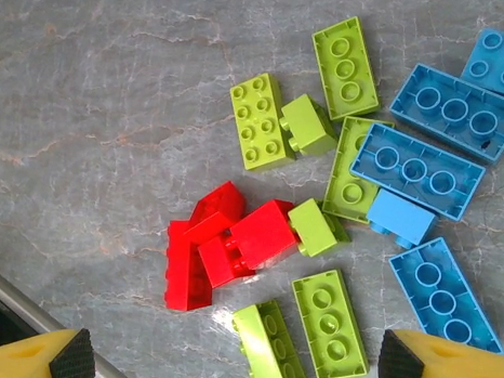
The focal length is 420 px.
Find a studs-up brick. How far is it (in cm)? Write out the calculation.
Position in the image: (256, 100)
Edge pixels: (251, 80), (270, 167)
Size in the image = sqrt((270 - 251)^2 + (167 - 80)^2) = 89 px
Physical size: about 6.4 cm
Distance = focal length * physical size / size in the image = 420 * 6.4 / 89 = 30.2 cm
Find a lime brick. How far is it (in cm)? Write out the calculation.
Position in the image: (329, 322)
Edge pixels: (315, 275), (345, 377)
Size in the image = sqrt((345 - 315)^2 + (377 - 275)^2) = 106 px
Physical size: about 6.4 cm
Distance = focal length * physical size / size in the image = 420 * 6.4 / 106 = 25.4 cm
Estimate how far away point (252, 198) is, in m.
0.32
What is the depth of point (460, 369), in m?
0.07
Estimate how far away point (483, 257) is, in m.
0.24
